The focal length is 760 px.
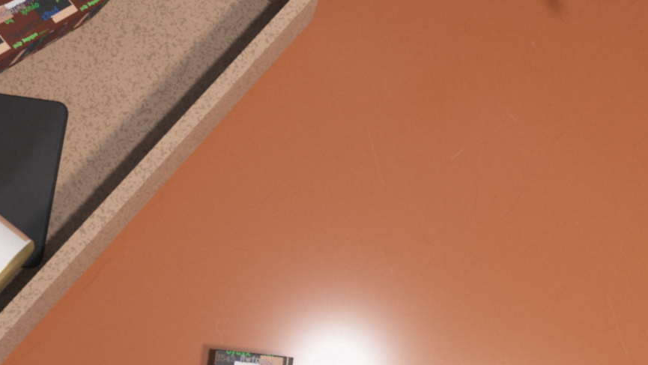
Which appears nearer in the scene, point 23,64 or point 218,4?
point 23,64

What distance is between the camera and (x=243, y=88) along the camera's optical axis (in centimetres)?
71.4

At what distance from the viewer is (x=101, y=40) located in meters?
0.726

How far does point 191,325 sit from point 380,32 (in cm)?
34.8

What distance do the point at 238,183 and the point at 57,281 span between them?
0.190 m

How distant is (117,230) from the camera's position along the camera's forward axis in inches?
26.56

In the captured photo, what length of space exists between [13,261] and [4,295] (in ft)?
0.258

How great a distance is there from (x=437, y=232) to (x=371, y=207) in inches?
2.74

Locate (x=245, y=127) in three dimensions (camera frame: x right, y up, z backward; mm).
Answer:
(-76, 54, -734)

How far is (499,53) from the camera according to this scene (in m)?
0.799

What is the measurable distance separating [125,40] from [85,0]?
0.068 m

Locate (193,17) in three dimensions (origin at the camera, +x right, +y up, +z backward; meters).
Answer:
(-0.128, 0.162, -0.747)

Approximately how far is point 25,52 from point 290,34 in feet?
0.781

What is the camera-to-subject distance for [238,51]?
29.42 inches

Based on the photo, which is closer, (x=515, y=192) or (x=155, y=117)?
(x=155, y=117)

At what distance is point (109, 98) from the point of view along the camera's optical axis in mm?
715

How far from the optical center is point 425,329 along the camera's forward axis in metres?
0.719

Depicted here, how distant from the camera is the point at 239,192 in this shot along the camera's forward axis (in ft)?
2.358

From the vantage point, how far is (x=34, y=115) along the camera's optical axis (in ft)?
2.269

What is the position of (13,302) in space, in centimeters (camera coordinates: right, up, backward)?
(-24.2, -9.4, -59.3)
